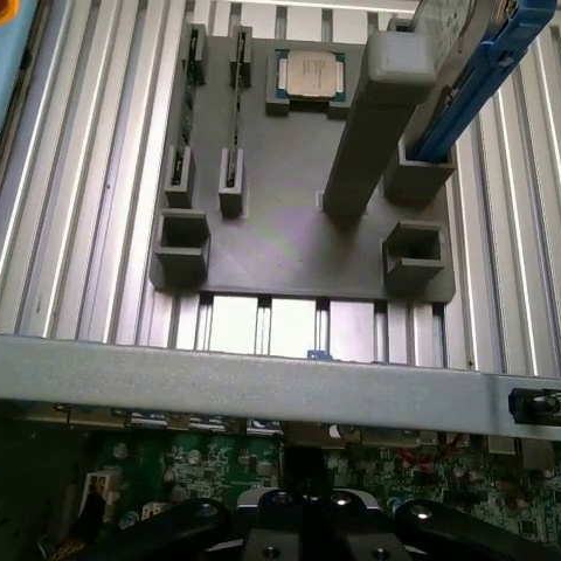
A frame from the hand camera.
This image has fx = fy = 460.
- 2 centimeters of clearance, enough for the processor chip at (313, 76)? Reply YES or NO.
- NO.
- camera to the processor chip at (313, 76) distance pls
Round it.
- Around 35 centimeters.
